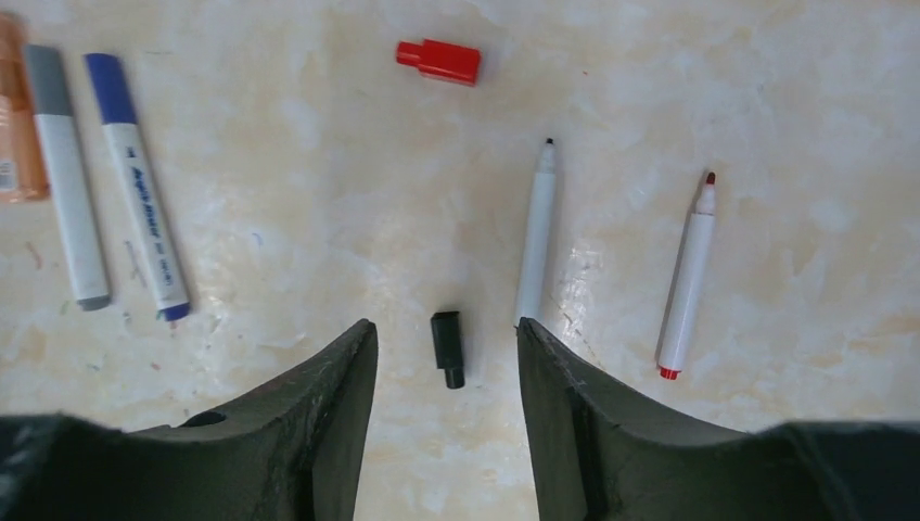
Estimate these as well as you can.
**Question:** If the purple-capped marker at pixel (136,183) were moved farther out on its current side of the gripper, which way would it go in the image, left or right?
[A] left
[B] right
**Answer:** A

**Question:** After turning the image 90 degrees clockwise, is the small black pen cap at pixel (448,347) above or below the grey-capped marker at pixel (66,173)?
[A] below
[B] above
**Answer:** A

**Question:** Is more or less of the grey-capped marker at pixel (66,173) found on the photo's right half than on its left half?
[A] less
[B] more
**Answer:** A

